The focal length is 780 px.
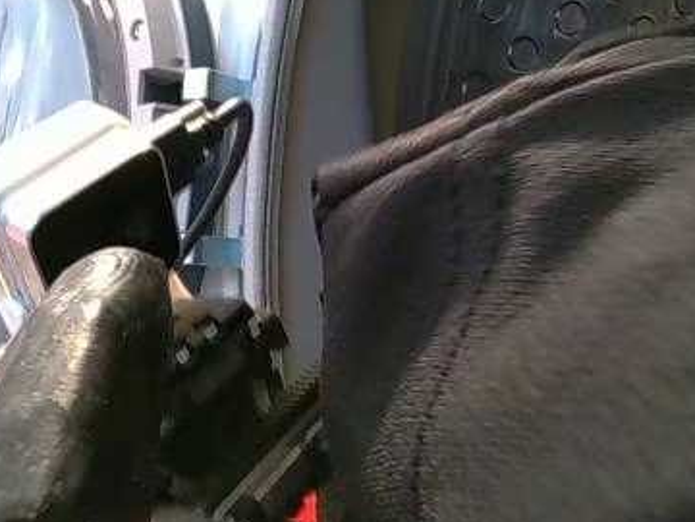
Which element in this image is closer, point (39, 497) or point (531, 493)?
point (39, 497)

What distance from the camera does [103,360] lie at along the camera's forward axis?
6.9 cm

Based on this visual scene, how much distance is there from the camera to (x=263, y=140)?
341 millimetres

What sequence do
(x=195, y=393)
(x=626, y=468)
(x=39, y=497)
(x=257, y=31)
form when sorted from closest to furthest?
(x=39, y=497), (x=626, y=468), (x=195, y=393), (x=257, y=31)

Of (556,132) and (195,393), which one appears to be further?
(195,393)

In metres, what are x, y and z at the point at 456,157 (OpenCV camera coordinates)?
(0.014, -0.013, 0.101)

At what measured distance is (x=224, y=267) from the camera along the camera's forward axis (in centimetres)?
35.9

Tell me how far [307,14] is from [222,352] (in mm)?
203

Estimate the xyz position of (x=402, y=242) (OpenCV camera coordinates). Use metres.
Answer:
(0.007, -0.002, 0.102)

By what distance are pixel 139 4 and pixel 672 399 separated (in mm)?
328

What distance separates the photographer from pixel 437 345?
95mm

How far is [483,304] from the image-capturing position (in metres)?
0.09

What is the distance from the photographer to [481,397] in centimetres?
8.7

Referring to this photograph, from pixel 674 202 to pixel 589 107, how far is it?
15 millimetres

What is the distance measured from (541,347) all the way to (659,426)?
0.01 m

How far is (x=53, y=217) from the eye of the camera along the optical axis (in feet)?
0.50

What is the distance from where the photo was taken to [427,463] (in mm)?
89

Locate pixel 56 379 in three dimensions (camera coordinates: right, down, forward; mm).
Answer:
(-25, 10, 65)

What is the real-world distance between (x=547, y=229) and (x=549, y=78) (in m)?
0.02

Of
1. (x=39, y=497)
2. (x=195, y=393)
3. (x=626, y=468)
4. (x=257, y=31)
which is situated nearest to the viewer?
(x=39, y=497)

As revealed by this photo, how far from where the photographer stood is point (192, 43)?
34.0cm
